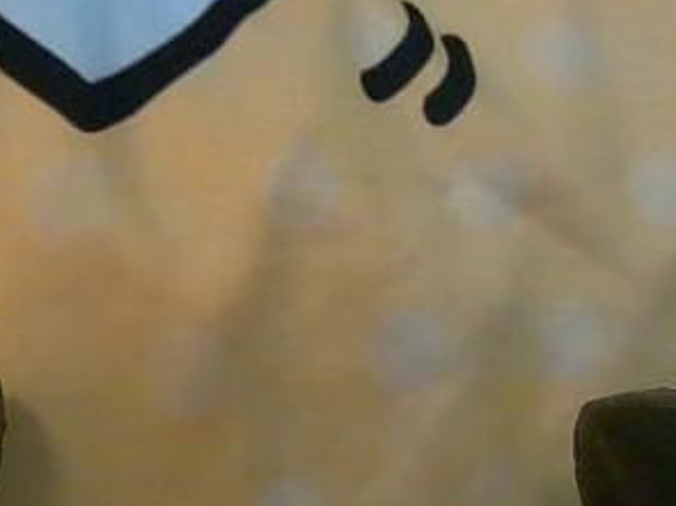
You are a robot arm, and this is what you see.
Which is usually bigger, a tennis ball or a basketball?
A basketball is bigger than a tennis ball.
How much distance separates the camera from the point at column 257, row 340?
117 mm
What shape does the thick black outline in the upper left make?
It makes a V shape.
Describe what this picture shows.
A close-up of a tan, fabric-like surface with faint pale spots and bold black printed markings, with dark gripper tips at the lower edges.
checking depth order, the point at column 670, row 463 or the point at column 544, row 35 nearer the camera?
the point at column 670, row 463
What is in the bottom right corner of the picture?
A dark, rounded gripper fingertip
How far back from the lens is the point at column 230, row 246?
114 mm
